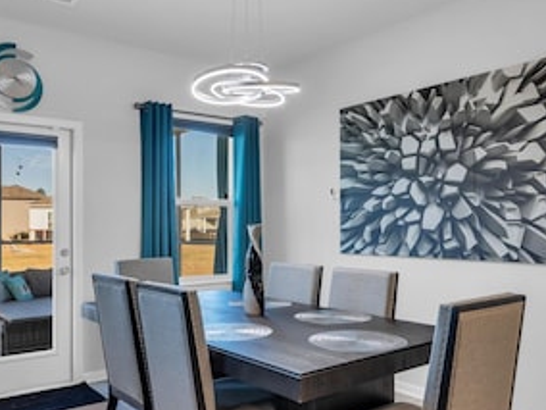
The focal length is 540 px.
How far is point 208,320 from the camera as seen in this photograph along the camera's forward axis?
2.63 m

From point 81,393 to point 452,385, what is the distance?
9.89ft

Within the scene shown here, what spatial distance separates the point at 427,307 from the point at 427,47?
176cm

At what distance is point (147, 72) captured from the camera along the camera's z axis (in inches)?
176

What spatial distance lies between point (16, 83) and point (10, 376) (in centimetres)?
206

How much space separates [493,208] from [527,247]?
0.30m

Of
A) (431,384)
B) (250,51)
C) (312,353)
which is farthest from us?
(250,51)

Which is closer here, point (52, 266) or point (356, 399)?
point (356, 399)

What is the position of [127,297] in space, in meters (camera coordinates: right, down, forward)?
(-0.64, 0.41, 2.33)

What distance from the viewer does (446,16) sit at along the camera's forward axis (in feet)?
12.0

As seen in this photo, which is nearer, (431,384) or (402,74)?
(431,384)

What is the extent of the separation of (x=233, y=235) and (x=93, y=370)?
1.67m

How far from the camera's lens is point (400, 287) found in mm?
3863

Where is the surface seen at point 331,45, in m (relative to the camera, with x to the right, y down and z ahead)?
(0.46, -1.27, 4.45)

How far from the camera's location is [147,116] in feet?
14.3

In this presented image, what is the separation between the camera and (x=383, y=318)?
272 centimetres

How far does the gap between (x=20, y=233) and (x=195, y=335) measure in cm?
248

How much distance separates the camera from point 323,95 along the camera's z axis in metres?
4.55

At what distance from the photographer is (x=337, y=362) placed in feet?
6.12

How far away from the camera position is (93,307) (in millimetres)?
3138

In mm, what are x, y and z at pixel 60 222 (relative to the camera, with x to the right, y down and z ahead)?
(-1601, 135, 4029)

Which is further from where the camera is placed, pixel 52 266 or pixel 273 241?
pixel 273 241

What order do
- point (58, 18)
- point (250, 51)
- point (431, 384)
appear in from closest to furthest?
point (431, 384), point (58, 18), point (250, 51)
